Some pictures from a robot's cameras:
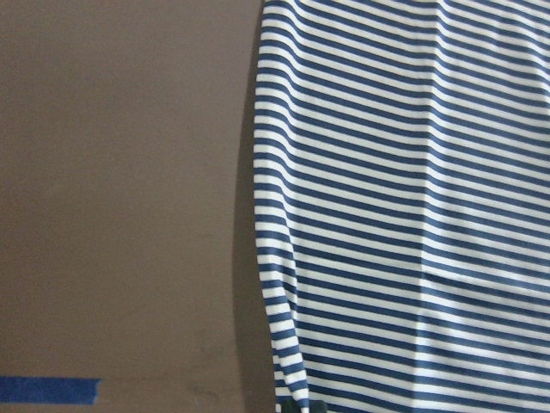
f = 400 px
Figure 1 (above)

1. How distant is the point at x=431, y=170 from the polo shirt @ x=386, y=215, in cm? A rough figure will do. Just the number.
3
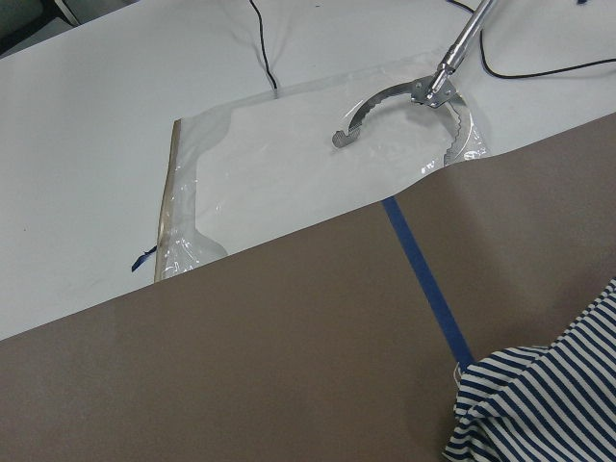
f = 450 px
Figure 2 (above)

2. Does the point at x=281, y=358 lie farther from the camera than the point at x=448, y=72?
Nope
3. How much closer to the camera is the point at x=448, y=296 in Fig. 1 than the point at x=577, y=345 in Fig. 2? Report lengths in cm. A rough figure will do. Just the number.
6
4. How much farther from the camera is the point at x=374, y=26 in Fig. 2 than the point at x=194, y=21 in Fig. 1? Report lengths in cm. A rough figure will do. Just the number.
45
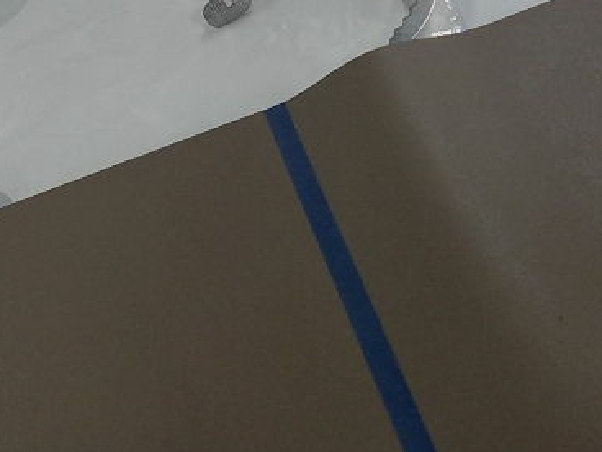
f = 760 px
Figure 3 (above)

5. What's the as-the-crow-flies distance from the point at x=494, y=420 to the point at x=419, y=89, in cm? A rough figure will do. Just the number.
14
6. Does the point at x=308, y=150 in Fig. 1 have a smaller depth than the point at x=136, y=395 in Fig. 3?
Yep
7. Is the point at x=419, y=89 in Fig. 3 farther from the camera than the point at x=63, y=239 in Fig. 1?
Yep
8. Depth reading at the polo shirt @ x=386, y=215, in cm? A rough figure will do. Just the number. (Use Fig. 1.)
19
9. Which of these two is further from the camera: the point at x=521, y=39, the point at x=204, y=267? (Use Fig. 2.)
point at x=521, y=39
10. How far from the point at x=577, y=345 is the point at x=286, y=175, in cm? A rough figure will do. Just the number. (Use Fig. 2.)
35
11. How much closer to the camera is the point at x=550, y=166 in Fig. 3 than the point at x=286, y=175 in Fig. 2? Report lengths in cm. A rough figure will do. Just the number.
21
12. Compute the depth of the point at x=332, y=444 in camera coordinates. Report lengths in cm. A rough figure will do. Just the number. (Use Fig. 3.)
27
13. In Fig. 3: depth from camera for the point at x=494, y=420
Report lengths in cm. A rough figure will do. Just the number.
26
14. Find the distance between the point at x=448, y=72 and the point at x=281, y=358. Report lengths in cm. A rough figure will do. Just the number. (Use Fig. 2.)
38
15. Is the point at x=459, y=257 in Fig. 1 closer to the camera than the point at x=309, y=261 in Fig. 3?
Yep
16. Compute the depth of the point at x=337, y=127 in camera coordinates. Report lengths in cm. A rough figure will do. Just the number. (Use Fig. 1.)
19
